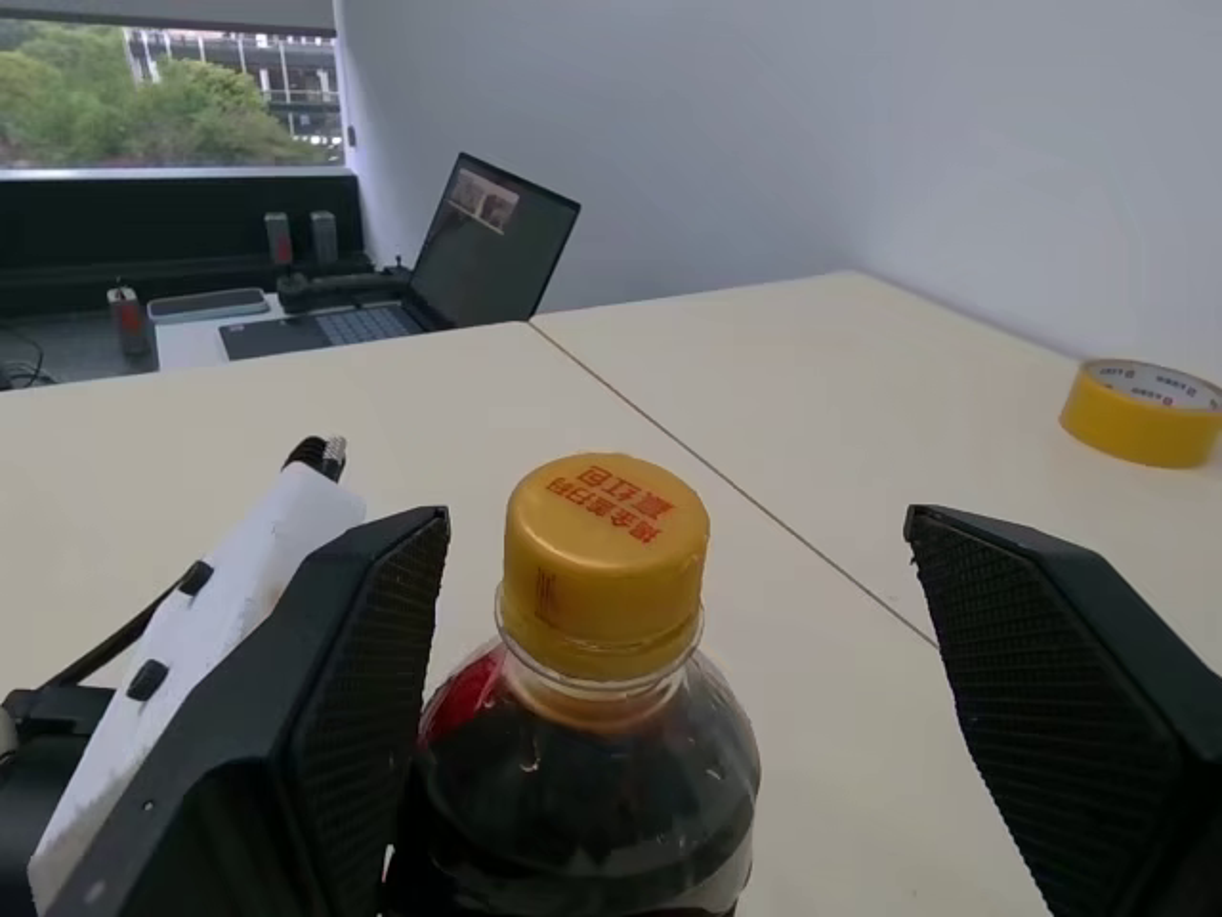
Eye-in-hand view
Hey, could you tell me where the laptop sits relative to the gripper camera? Give me x, y, z in inches, with the axes defined as x forward, y left, z up. [34.6, 5.2, 11.0]
Give three numbers, x, y, z, in inches: the position of the bottle relative to the camera, with axes x forward, y left, z up. [3.7, 0.1, -1.6]
